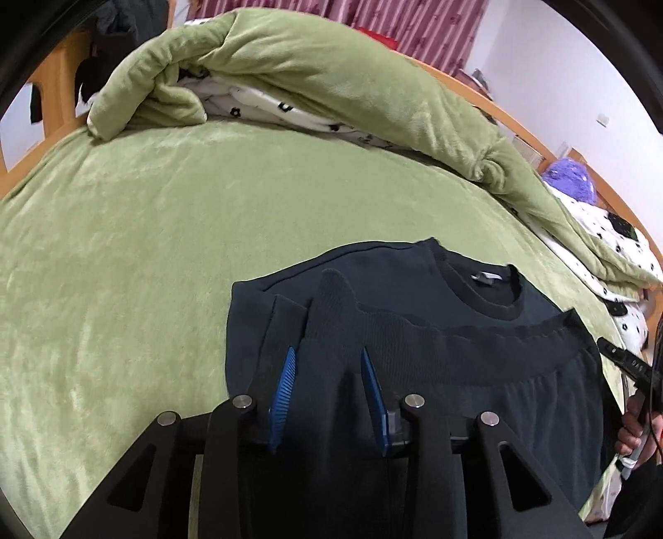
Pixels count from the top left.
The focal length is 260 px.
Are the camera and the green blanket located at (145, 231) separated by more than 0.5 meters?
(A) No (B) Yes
(A)
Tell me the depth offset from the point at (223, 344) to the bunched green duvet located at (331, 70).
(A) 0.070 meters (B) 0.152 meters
(B)
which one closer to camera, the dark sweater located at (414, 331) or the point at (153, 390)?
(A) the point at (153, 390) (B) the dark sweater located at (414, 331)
(A)
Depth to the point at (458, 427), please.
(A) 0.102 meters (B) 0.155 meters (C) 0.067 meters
(C)
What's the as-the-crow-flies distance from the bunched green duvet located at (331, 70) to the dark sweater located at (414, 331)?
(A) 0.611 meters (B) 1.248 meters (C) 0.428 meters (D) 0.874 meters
(C)
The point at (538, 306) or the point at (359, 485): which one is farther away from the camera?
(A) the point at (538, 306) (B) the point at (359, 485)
(A)
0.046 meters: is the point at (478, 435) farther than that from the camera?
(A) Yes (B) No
(A)
